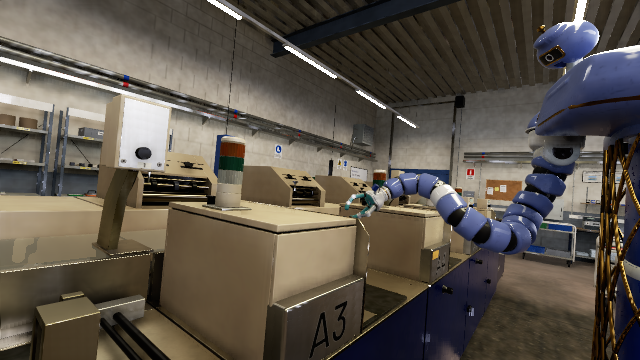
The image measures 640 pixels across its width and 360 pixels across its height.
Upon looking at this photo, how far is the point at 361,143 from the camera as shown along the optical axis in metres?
9.749

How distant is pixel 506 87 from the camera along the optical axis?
842.8cm

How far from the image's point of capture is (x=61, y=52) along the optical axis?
388.8 centimetres

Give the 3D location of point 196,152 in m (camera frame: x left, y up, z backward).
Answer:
(2.372, 0.528, -5.467)

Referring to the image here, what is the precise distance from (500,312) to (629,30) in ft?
19.579

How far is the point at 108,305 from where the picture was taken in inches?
34.77

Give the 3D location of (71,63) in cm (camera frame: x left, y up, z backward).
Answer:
(340.5, 159.6, -389.9)

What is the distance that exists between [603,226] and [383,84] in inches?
351.58

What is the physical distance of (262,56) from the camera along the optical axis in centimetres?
660.2

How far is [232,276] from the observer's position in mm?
799

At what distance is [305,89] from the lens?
7.828m

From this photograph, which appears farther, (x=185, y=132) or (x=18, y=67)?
(x=185, y=132)

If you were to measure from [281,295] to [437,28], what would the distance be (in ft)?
21.456

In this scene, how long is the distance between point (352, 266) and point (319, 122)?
7.658m

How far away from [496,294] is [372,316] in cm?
405.8

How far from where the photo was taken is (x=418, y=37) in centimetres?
625.3

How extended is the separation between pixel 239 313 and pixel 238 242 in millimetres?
189

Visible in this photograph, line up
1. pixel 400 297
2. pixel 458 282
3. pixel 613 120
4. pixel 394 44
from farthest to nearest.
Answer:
pixel 394 44, pixel 458 282, pixel 400 297, pixel 613 120

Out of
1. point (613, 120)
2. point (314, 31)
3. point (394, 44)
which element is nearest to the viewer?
point (613, 120)

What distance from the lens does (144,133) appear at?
901 millimetres

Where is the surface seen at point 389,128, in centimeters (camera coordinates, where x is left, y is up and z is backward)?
(-263.8, 195.5, -1080.4)

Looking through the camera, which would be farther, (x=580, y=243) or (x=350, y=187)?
(x=580, y=243)

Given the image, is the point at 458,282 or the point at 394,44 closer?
the point at 458,282
